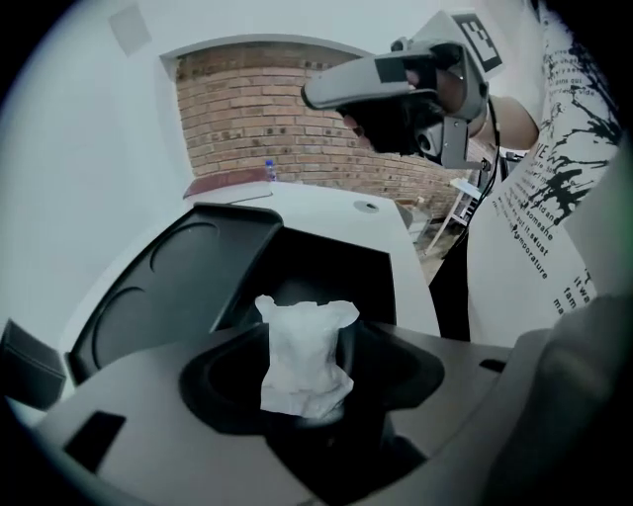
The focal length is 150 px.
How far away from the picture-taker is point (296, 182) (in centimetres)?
112.8

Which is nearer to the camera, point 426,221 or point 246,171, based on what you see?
point 246,171

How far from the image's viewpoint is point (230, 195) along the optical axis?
1.200ft

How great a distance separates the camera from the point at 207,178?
41.3 cm

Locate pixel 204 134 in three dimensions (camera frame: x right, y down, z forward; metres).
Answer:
(-0.724, -0.760, 0.681)

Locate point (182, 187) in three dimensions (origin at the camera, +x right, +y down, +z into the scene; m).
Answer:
(-0.849, -0.413, 0.718)

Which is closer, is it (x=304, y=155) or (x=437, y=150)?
(x=437, y=150)

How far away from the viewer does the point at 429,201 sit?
5.639 ft

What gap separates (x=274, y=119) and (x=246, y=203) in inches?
32.60

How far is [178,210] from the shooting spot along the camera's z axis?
0.350 meters

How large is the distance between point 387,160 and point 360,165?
0.953ft

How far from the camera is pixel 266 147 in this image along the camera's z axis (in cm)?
88.3

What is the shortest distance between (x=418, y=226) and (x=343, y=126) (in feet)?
3.948

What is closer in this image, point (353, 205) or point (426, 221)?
point (353, 205)

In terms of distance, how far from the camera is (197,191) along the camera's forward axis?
0.320 metres

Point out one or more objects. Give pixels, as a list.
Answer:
- white crumpled tissue (303, 355)

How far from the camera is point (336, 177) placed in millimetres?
1190

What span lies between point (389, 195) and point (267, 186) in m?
1.484
